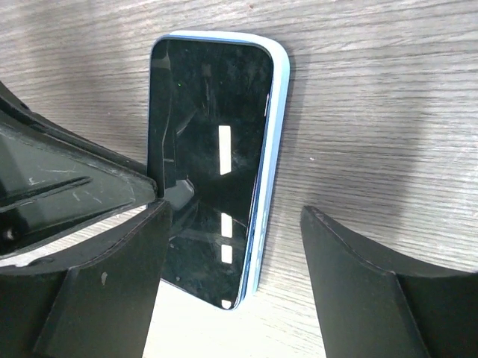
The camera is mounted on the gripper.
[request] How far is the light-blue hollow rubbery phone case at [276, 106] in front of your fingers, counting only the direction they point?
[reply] 28 mm
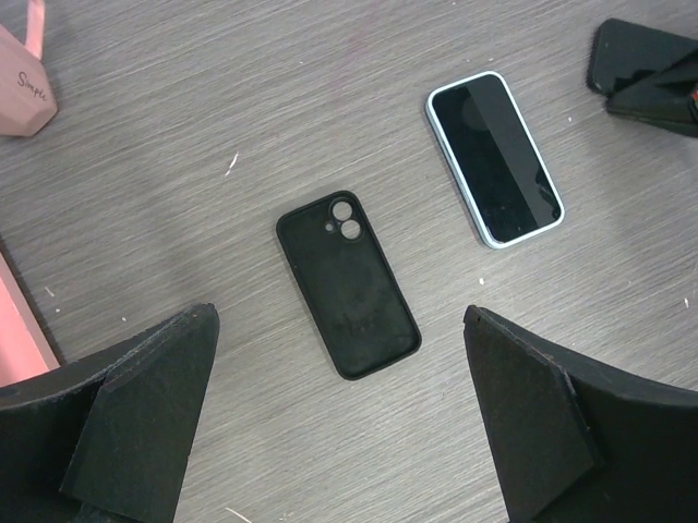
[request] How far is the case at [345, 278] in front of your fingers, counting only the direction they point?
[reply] 142 mm
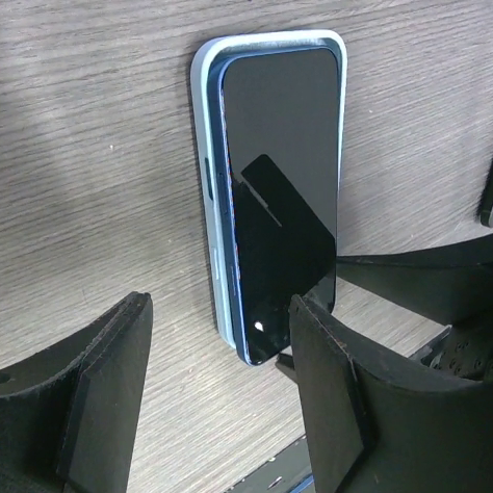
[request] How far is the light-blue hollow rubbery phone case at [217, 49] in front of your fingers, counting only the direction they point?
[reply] 72 mm
